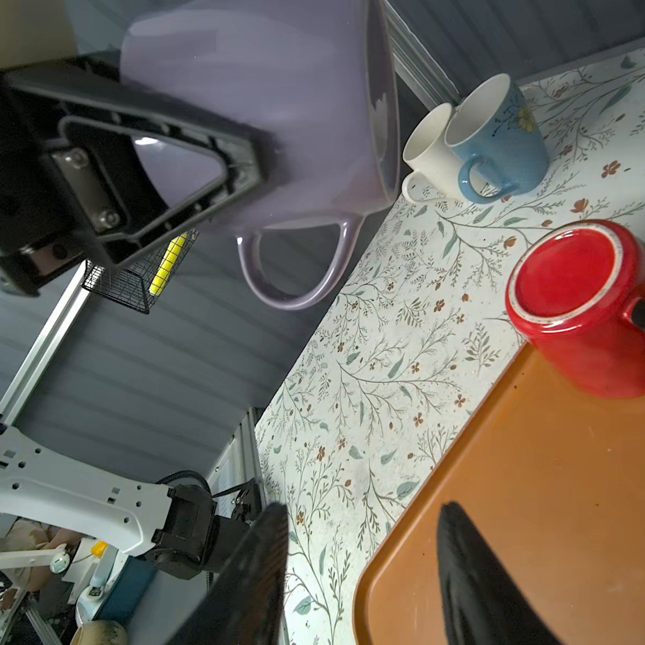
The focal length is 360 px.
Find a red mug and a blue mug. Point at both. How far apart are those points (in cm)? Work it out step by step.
Red mug: pixel (586, 312), depth ≈ 20.1 cm
Blue mug: pixel (502, 139), depth ≈ 36.3 cm
Gap in the image plane ≈ 16.5 cm
Depth gap = 36.3 - 20.1 = 16.2 cm
Straight-line distance = √(gap in the image plane² + depth gap²) = √(16.5² + 16.2²) = 23.1 cm
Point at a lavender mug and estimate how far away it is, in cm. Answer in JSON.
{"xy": [302, 111], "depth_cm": 11.6}
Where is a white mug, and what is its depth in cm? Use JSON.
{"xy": [430, 150], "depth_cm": 43.9}
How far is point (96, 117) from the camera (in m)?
0.115
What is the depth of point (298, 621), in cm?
38.9
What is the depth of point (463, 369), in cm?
37.2
